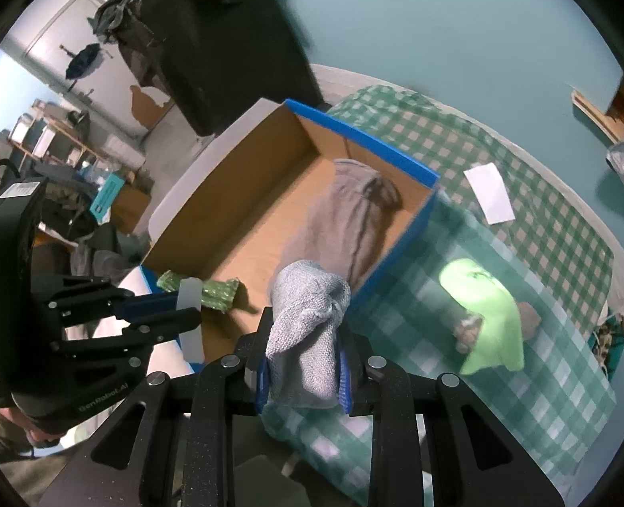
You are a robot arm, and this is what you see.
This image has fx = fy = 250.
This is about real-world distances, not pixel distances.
The point at (278, 387) is how far from the point at (343, 429)?
23.9 cm
Next, the distance between the point at (312, 190) and the point at (448, 194).
48.7 cm
For the point at (343, 429) and the point at (312, 190), which is farther from the camera?
the point at (312, 190)
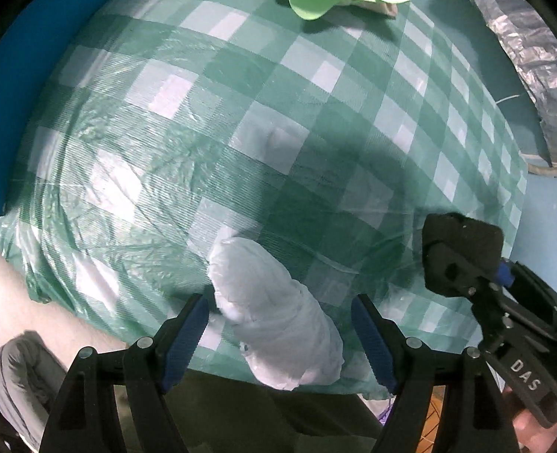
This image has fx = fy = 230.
The point at (264, 373) is how far from the point at (270, 234)?
7.2 cm
Next, the distance between the point at (386, 205) and the point at (218, 263).
11.1 cm
For the point at (349, 120) and the point at (172, 99), which is farther from the camera?
the point at (349, 120)
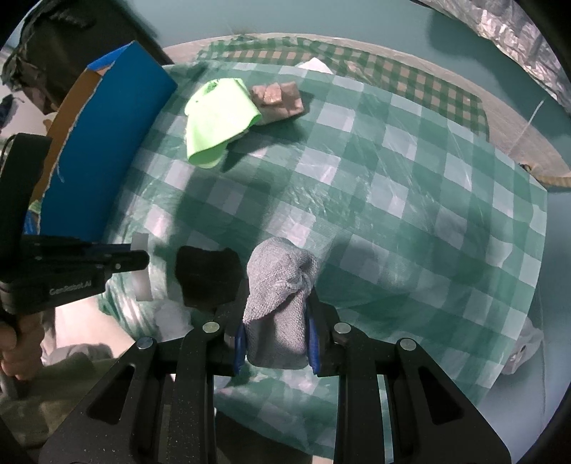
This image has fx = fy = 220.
The point at (373, 145) is how far from the point at (422, 192)?
6.4 cm
Next, the distance between the point at (405, 282) and the point at (371, 308).
3.7 cm
For the point at (422, 192) and the point at (143, 78), which is farther from the camera?
the point at (143, 78)
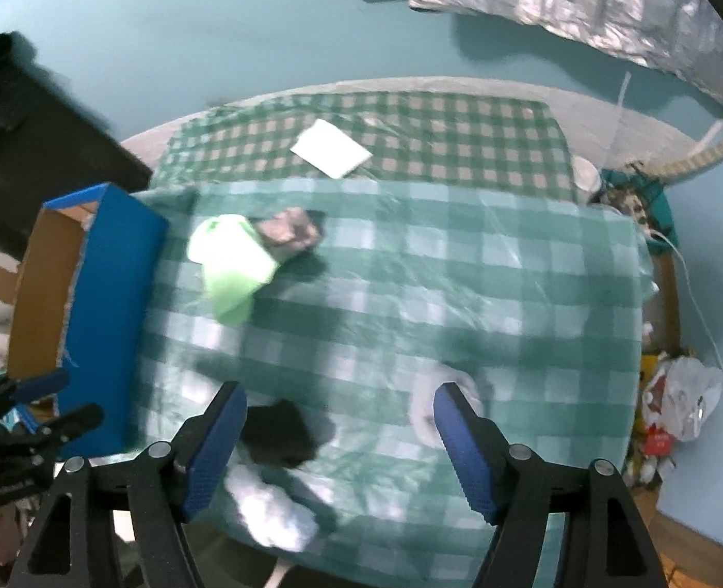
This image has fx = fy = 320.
The point at (556, 291) is how far from the point at (203, 148)?
99.1 cm
Next, the distance between the point at (460, 365) and the point at (287, 321).
15.9 cm
For the point at (556, 291) and the point at (374, 155), which is farther from the camera?
the point at (374, 155)
